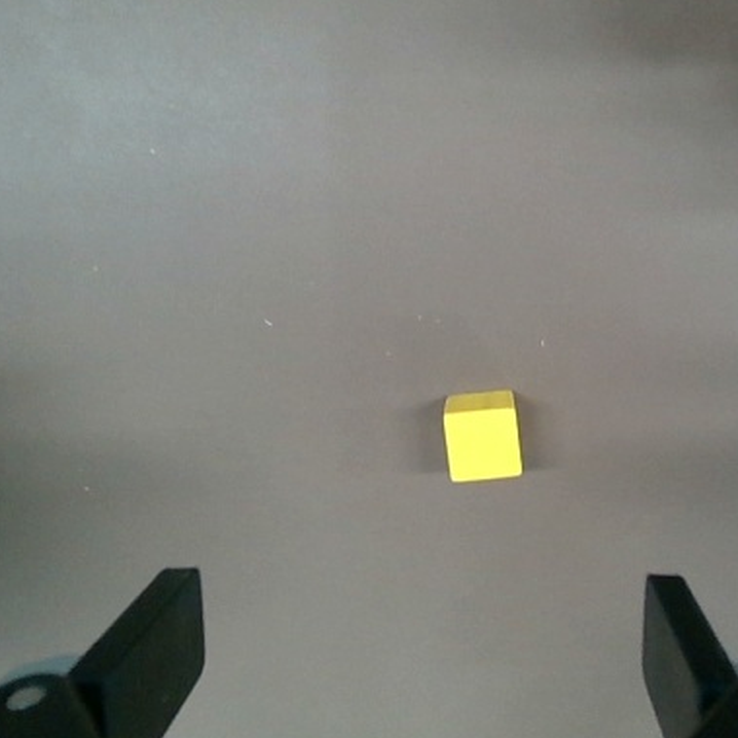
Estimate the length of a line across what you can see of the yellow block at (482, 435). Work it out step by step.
Actual span ≈ 5.0 cm
Edge pixels: (445, 440), (519, 432)
Span in pixels = √((519 - 445)² + (440 - 432)²) = 74 px
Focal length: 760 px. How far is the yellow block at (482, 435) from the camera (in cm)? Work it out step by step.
Depth = focal length · actual span / span in pixels = 760 · 5.0 / 74 = 51.4 cm
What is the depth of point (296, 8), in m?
0.510
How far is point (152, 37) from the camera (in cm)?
51.4
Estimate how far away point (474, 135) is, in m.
0.523
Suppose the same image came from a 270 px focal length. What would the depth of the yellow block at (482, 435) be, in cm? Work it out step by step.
Depth = focal length · actual span / span in pixels = 270 · 5.0 / 74 = 18.2 cm
